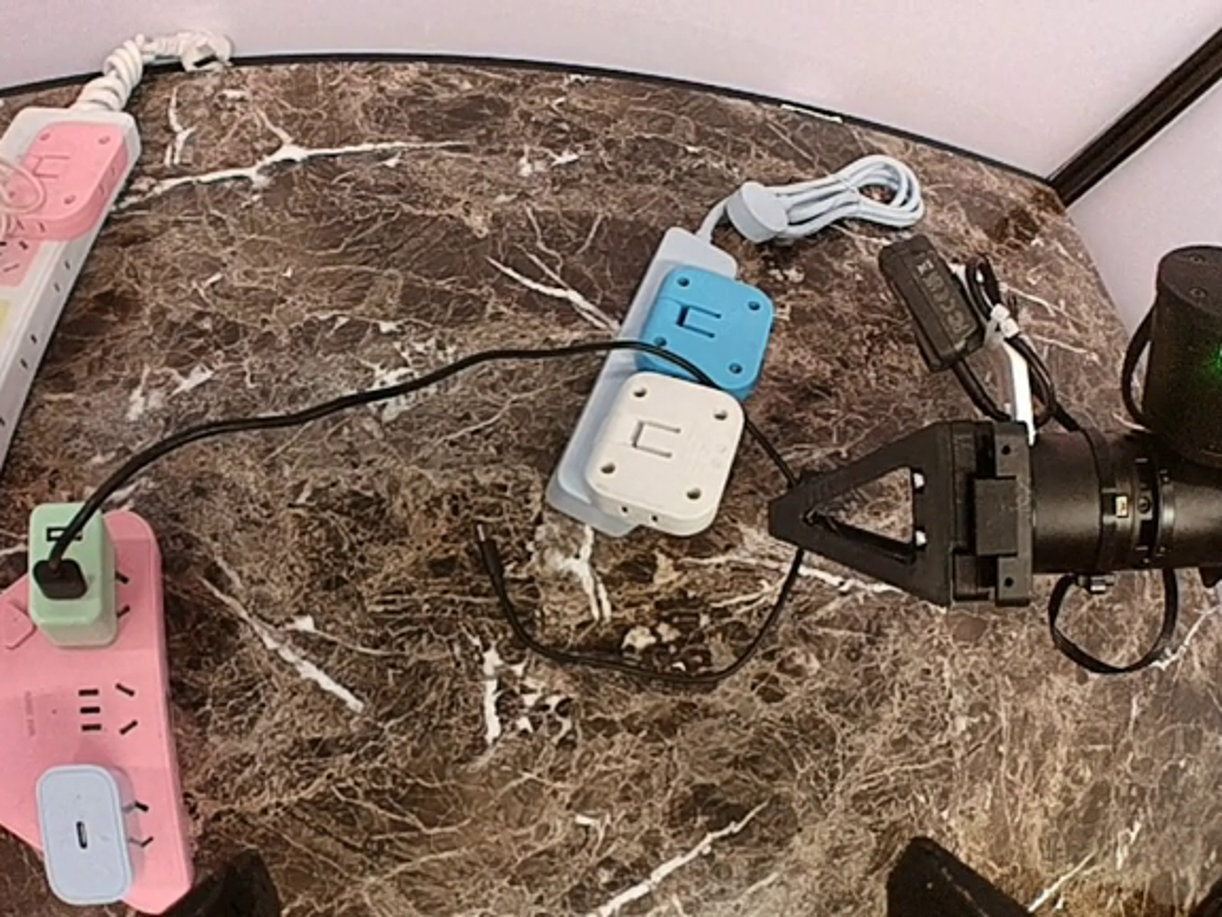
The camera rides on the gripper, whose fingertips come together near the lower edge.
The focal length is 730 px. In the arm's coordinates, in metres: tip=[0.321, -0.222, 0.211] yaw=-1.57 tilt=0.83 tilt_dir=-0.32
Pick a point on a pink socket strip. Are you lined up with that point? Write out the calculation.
Pink socket strip: at (9, 705)
Spot straight below the gripper: (425, 816)
Gap right in the picture ≈ -0.160 m
Gap up in the picture ≈ 0.026 m
Picture right, in the arm's axes = (cos(yaw), sin(yaw)) = (cos(-1.57), sin(-1.57)) = (0.001, -1.000)
Picture up, in the arm's axes = (-sin(yaw), cos(yaw)) = (1.000, 0.001)
Move = gap right × picture right + gap up × picture up = -0.160 × (0.001, -1.000) + 0.026 × (1.000, 0.001) = (0.026, 0.160) m
New position = tip + move = (0.321, -0.222) + (0.026, 0.160) = (0.347, -0.062) m
Distance to move = √(0.026² + 0.160²) = 0.162 m
Lined up (within 0.02 m)? 0.162 ≥ 0.02, so no
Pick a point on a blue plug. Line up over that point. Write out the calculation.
Blue plug: at (711, 319)
Spot straight below the gripper: (425, 816)
Gap right in the picture ≈ 0.114 m
Gap up in the picture ≈ 0.216 m
Picture right, in the arm's axes = (cos(yaw), sin(yaw)) = (cos(-1.57), sin(-1.57)) = (0.001, -1.000)
Picture up, in the arm's axes = (-sin(yaw), cos(yaw)) = (1.000, 0.001)
Move = gap right × picture right + gap up × picture up = 0.114 × (0.001, -1.000) + 0.216 × (1.000, 0.001) = (0.216, -0.114) m
New position = tip + move = (0.321, -0.222) + (0.216, -0.114) = (0.537, -0.336) m
Distance to move = √(0.216² + (-0.114)²) = 0.244 m
Lined up before the move (within 0.02 m)? 0.244 ≥ 0.02, so no
